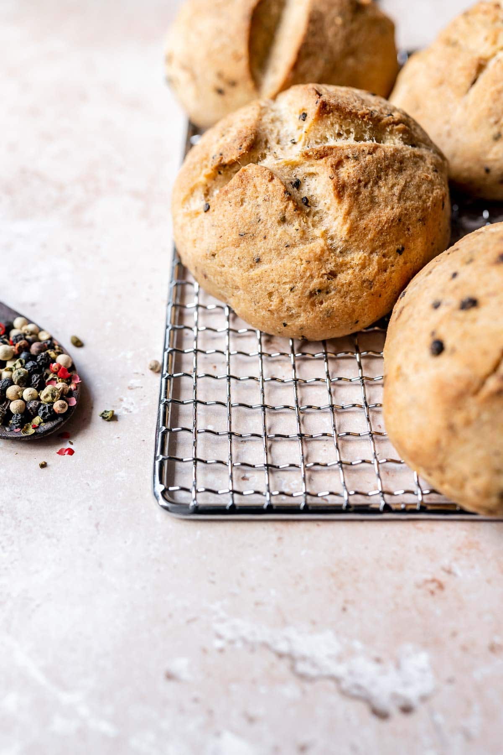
Input: For my lab report, what is the width of the sourdough roll at (311,209) in metres? Tell me briefly.
Output: About 0.097 metres, judging by the image.
Input: Please report the distance between the lens and the sourdough roll at (311,209). (Unit: metres) Tell me briefly.
Output: Depth: 0.275 metres.
